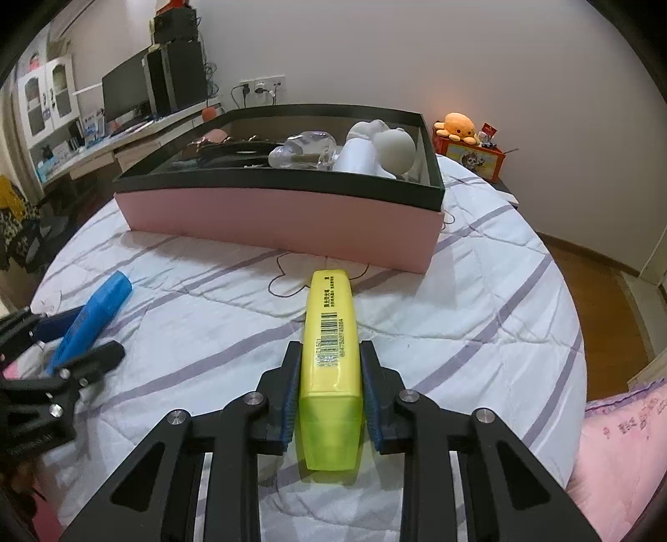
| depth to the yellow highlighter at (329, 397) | 3.5 inches |
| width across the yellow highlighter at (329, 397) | 0.9 inches |
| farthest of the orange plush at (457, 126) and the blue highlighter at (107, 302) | the orange plush |
